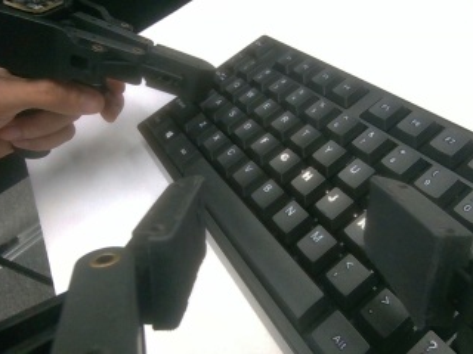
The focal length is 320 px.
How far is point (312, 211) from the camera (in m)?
0.154
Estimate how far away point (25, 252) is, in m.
1.097
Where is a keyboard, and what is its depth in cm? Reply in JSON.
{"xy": [297, 130], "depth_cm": 18.8}
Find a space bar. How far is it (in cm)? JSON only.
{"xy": [297, 295], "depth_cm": 13.0}
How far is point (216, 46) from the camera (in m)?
0.311
